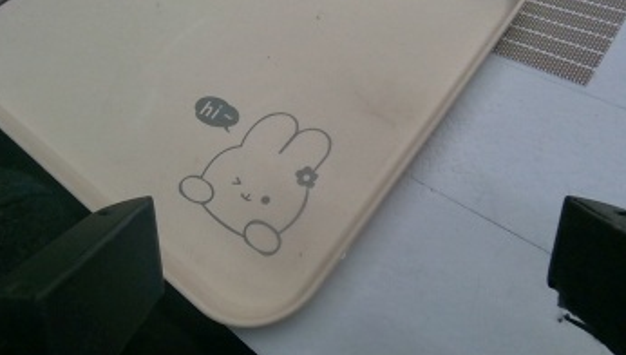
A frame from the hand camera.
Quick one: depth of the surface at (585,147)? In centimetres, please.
19.1 cm
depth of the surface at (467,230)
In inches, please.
7.0 in
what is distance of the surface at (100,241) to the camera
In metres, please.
0.069 m
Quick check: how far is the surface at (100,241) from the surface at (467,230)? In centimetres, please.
15.5 cm
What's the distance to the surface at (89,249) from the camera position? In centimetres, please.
6.6 cm
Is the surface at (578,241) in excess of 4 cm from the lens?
Yes
